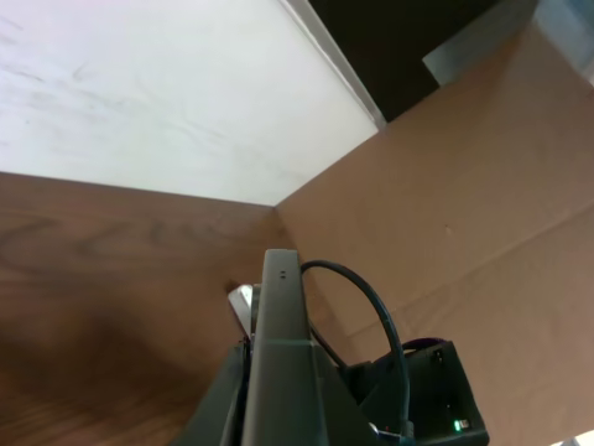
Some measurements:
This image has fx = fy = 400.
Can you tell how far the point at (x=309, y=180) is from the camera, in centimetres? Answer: 111.2
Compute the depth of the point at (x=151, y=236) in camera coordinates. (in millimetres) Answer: 621
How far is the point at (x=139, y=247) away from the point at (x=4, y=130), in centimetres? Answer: 23.1
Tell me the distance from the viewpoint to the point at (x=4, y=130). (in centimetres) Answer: 40.4
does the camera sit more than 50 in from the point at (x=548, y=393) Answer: nope
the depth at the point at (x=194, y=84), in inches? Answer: 19.9
